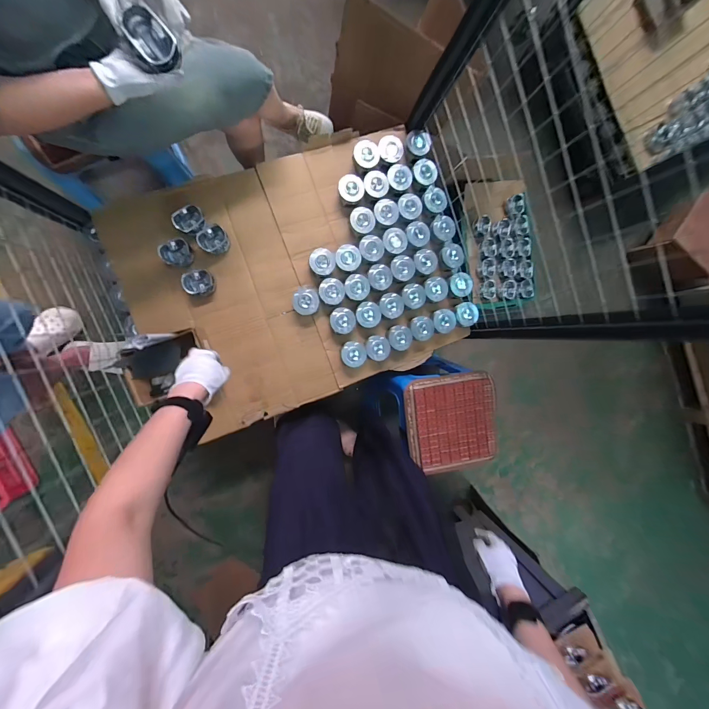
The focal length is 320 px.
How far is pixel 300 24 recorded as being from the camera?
3.943ft

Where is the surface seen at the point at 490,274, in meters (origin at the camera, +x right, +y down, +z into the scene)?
(0.545, -0.323, 1.292)

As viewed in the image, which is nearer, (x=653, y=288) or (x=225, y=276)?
(x=653, y=288)

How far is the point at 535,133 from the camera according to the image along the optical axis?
0.611m

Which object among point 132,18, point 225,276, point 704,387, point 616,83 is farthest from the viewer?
point 704,387

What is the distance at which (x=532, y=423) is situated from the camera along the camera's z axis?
60.52 inches

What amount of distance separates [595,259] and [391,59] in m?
0.732

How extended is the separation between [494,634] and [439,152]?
104.5 cm

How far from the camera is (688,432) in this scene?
1381 mm

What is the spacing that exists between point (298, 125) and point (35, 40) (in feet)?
2.152

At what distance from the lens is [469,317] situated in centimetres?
98.6

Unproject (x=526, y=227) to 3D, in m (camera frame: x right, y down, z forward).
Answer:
(0.662, -0.488, 1.241)

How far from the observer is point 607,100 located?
1077 millimetres

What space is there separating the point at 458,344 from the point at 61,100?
136.9 cm

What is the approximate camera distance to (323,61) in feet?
4.055

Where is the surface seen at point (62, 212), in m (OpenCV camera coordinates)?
(-0.703, -0.343, 0.775)

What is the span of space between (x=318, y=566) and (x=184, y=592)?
1.161 meters

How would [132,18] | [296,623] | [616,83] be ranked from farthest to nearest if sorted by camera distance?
[616,83], [132,18], [296,623]

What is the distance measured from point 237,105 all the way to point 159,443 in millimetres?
738

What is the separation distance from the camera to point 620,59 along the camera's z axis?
1006 millimetres

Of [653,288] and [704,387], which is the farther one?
[704,387]

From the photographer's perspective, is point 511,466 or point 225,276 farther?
point 511,466

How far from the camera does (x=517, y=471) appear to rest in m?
1.425
